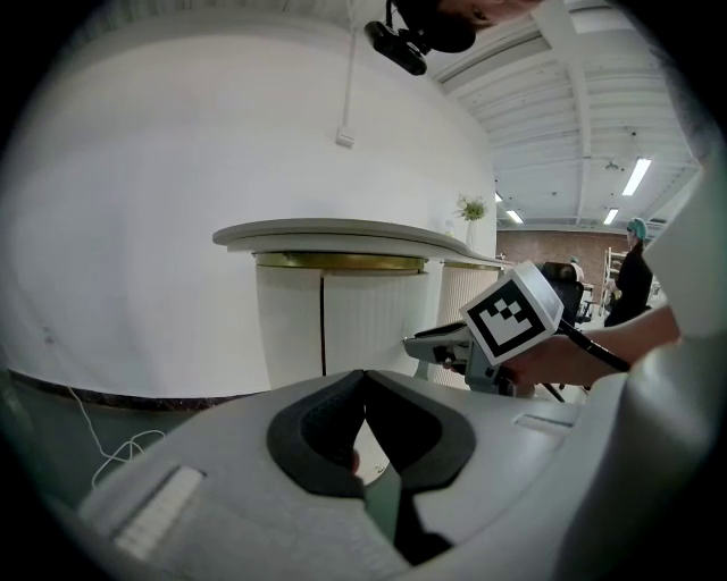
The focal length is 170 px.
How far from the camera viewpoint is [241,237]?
16.6 cm

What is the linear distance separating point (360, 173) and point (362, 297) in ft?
2.696

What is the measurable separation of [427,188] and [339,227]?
1.174 m

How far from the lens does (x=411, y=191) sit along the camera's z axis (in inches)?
37.51

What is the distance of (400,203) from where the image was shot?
92.4 centimetres

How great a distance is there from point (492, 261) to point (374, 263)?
59.1cm

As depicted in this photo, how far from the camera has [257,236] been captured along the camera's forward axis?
0.160 meters

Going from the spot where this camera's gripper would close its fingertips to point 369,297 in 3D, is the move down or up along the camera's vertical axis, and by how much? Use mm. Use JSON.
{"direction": "up", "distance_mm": 44}

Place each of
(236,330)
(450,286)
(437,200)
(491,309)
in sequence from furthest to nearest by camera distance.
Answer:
(437,200), (450,286), (236,330), (491,309)

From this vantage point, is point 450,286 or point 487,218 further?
point 487,218

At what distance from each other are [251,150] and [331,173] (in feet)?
1.188

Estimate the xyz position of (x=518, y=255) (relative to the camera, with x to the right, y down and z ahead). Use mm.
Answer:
(5431, -1217, 4753)

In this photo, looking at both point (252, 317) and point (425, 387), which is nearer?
point (425, 387)

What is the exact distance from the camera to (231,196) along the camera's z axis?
0.517 m

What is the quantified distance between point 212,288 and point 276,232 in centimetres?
64.6

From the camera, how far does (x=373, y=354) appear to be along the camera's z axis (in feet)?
0.773

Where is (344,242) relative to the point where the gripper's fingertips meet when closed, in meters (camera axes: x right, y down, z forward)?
(-0.027, -0.101, 0.055)

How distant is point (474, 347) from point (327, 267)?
192 mm

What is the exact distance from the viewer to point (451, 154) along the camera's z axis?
43.82 inches

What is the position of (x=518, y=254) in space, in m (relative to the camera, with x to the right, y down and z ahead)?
(5.439, -1.259, 4.756)

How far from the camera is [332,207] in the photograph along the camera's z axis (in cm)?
73.3

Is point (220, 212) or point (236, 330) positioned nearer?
point (220, 212)

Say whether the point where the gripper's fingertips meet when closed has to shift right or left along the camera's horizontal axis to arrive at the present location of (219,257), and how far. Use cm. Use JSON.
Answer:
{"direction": "left", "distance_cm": 56.2}

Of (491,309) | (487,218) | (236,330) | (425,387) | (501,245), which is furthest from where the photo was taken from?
(501,245)

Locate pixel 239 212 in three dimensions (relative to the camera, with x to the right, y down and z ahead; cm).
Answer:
(-48.4, -30.3, 54.8)

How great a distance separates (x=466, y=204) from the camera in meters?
0.777

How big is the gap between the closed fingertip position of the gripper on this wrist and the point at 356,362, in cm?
13.1
